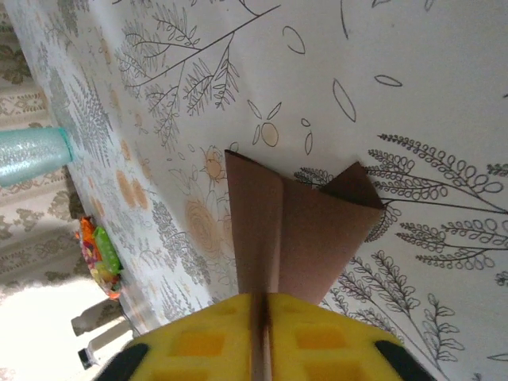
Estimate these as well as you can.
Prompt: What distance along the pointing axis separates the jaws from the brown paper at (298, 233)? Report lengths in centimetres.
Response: 2.9

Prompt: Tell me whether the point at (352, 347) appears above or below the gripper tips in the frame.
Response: below

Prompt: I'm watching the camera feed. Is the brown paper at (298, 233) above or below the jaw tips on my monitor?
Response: above

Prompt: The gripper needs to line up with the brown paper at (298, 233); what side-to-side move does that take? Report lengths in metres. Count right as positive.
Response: +0.015

